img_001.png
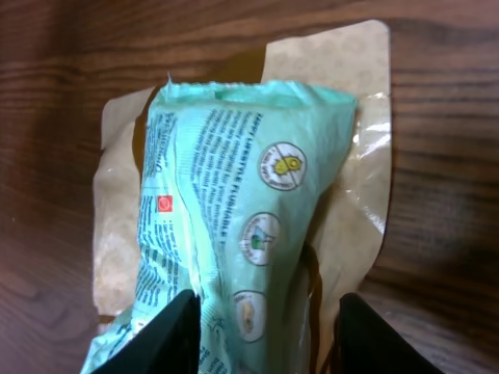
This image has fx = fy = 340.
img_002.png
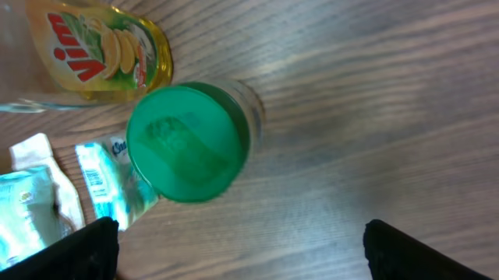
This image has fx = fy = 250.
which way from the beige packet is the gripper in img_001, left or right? Left.
